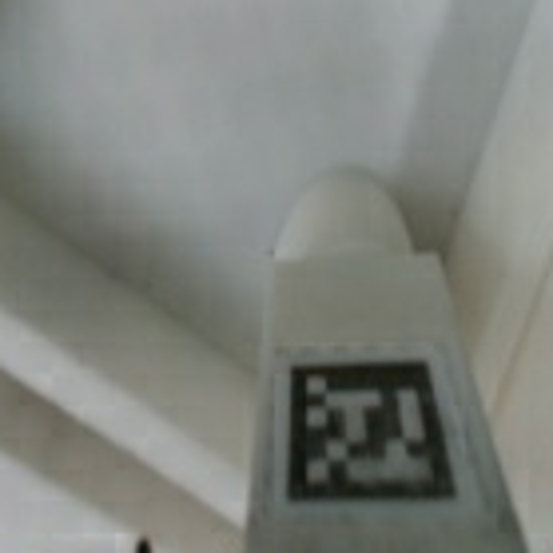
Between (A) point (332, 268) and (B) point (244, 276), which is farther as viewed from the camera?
(B) point (244, 276)

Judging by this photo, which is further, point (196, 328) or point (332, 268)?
point (196, 328)

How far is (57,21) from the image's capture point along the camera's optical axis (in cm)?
12.7

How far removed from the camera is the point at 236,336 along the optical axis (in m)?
0.14

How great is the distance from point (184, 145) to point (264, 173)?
0.02 m

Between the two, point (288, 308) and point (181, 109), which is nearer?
point (288, 308)

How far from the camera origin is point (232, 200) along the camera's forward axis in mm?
136

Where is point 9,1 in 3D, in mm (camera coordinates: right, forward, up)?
(-53, 126, 31)

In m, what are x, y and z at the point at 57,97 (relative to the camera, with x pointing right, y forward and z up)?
(-0.045, 0.131, 0.021)

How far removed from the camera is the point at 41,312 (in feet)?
0.41

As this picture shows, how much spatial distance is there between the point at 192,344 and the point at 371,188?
44mm

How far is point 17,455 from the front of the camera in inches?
4.72

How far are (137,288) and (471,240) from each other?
7.2 cm

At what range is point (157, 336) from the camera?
0.14 meters

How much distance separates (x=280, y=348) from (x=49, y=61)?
70 millimetres

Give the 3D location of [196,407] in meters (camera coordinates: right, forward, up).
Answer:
(-0.016, 0.130, -0.015)

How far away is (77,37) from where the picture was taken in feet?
0.42

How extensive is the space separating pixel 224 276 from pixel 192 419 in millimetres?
21

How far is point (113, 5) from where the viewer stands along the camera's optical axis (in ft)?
0.42

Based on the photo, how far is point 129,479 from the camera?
0.12 metres
